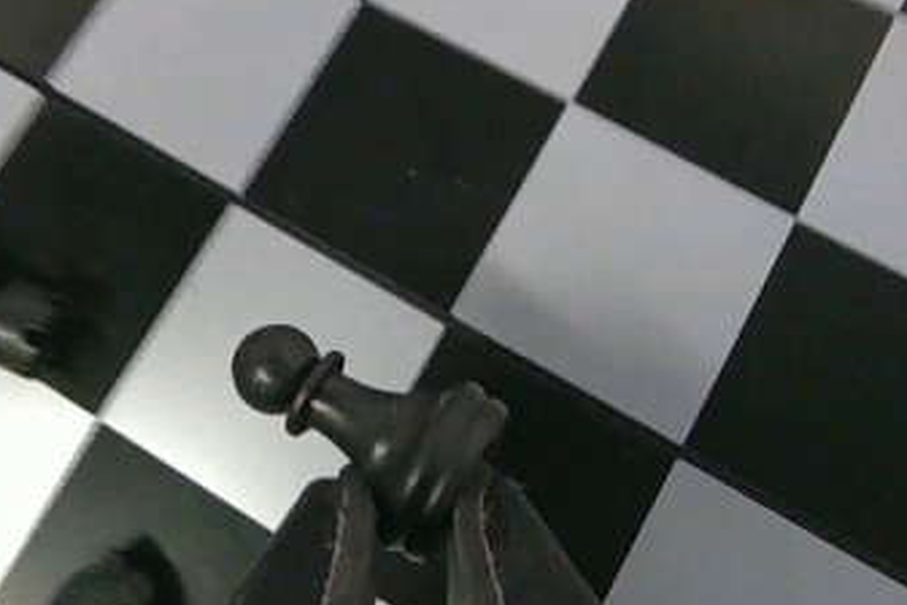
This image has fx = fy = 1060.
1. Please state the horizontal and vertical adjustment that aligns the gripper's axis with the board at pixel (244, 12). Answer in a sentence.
To center the board at pixel (244, 12) on the tool axis, the gripper moves 2.3 centimetres to the left and 2.9 centimetres up.
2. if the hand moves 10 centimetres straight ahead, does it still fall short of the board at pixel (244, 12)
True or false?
False.
